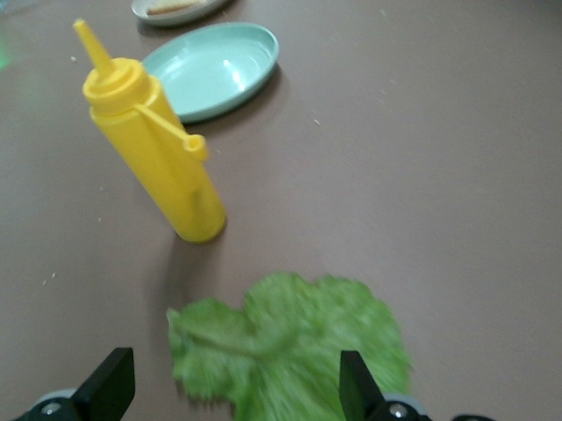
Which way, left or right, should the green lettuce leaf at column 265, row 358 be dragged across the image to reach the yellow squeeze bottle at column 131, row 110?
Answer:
left
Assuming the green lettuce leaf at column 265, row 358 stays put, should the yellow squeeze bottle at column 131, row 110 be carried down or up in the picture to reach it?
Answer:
down
